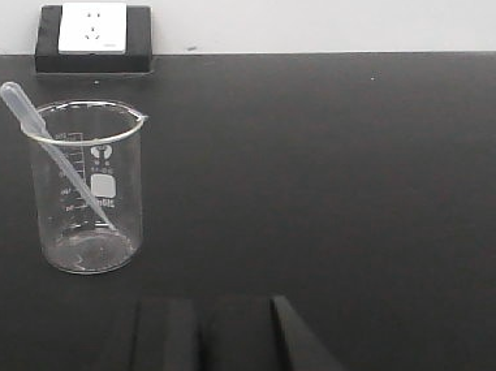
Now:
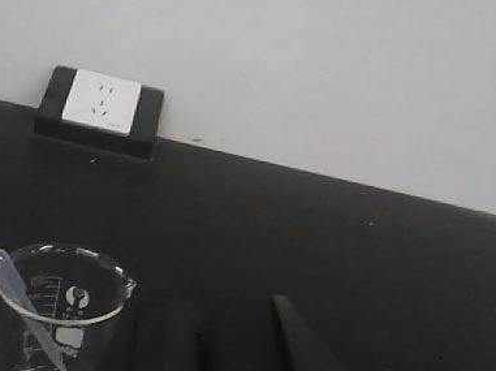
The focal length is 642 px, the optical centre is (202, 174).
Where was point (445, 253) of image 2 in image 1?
[452, 87]
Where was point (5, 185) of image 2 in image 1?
hidden
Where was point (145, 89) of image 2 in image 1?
[130, 7]
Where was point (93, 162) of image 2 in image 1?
[97, 82]
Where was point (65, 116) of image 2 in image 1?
[62, 48]
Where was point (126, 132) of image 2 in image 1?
[122, 49]
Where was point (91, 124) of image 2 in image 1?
[88, 49]
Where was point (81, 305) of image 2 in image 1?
[106, 155]
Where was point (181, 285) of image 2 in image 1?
[201, 153]
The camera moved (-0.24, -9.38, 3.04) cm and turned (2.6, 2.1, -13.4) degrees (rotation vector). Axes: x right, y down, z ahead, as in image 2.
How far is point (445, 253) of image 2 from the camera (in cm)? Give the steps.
Same point in image 1: (452, 87)
Lens distortion: small
With the camera's turn undone = (452, 87) rotated by (-2.6, -2.1, 13.4) degrees = (434, 174)
Shift in y = 174 - 253 = -79 px
Pixels from centre = 174 - 174 = 0 px
Depth = (focal length * move down - pixels from centre * move ahead) / shift = (642 * (-9.38) - 0 * 3.04) / (-79) = (-6021.96 - 0) / (-79) = -6021.96 / (-79) = 76.2 cm
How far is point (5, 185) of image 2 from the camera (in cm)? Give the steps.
Same point in image 1: hidden, so can't triangulate
Estimated depth ≈ 66.0 cm
